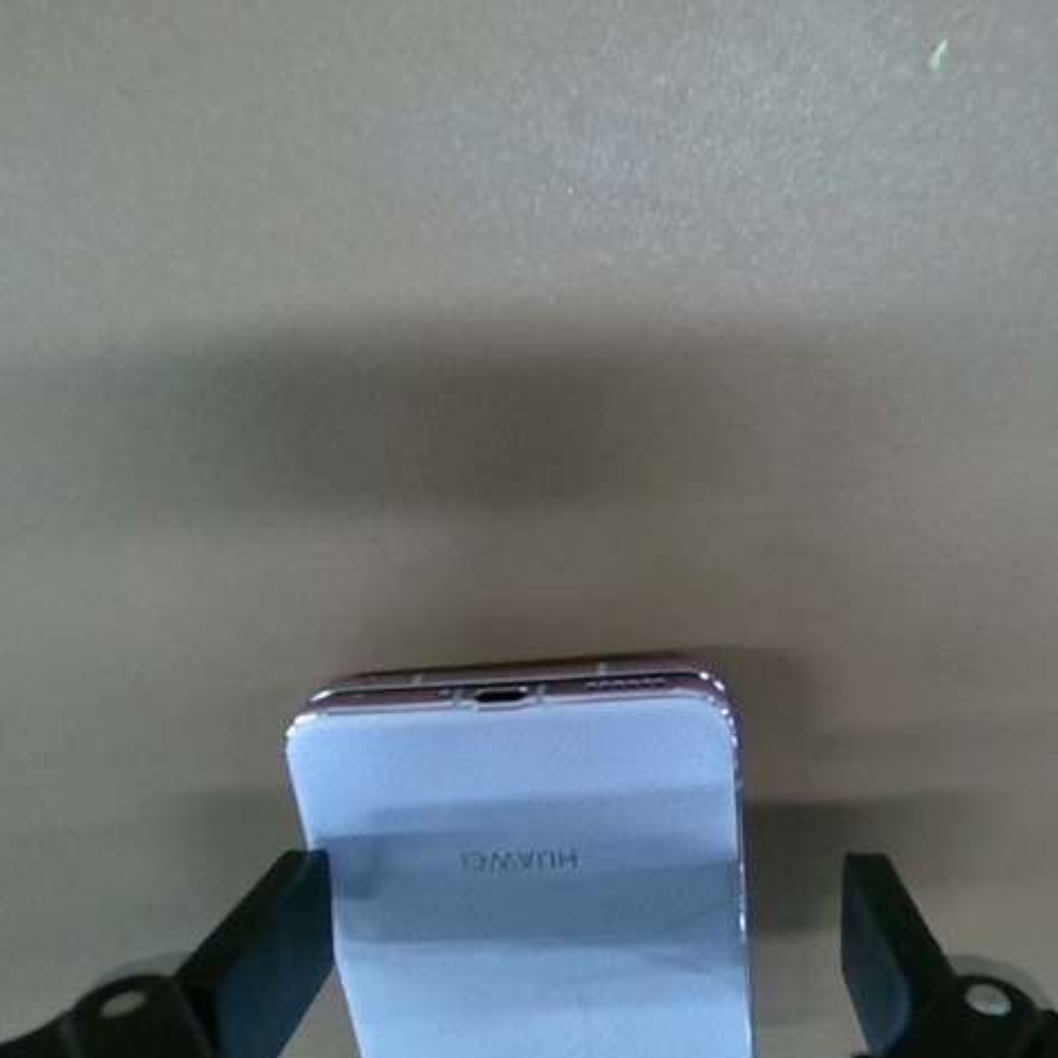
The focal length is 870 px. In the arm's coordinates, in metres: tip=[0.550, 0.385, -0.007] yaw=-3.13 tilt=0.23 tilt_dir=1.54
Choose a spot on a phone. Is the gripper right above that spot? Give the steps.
Phone: pixel (529, 826)
Spot straight below the gripper: (587, 874)
Gap right in the image: about -0.008 m
Gap up in the image: about 0.020 m
Image right, in the arm's axes = (cos(yaw), sin(yaw)) = (cos(-3.13), sin(-3.13)) = (-1.000, -0.012)
Image up, in the arm's axes = (-sin(yaw), cos(yaw)) = (0.012, -1.000)
Move = gap right * image right + gap up * image up = -0.008 * (-1.000, -0.012) + 0.020 * (0.012, -1.000) = (0.008, -0.020) m
Goal = tip + move = (0.550, 0.385) + (0.008, -0.020) = (0.558, 0.365) m
Length of the move = sqrt(0.008^2 + (-0.020)^2) = 0.022 m
Lined up (within 0.02 m)? 0.022 >= 0.02, so no
